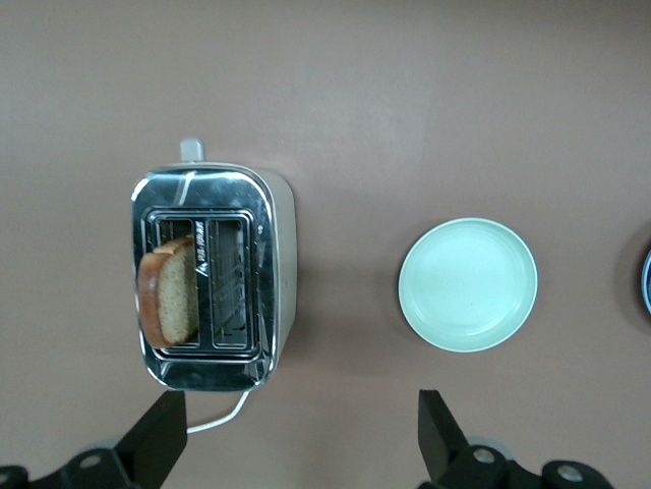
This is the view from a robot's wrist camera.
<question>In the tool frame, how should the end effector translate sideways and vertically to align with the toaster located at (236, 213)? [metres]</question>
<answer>It's 0.083 m left and 0.077 m up in the gripper's frame.</answer>
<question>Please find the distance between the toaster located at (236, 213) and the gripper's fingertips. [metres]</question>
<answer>I'd put it at 0.267 m.</answer>
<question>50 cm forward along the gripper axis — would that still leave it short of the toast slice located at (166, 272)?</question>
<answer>No.</answer>
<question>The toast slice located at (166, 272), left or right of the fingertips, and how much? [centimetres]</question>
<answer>About 15.0 cm left, I think.</answer>
